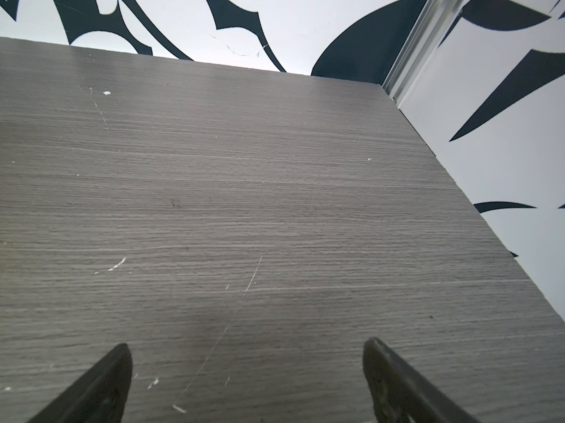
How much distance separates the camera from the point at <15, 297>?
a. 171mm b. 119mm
b
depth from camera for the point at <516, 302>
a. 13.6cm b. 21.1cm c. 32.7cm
b
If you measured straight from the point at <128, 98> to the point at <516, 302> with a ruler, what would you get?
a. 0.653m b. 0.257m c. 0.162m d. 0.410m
d
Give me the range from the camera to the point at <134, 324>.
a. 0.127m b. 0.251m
a
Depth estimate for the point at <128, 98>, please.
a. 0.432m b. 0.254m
b
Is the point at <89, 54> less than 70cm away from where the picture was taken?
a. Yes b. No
a
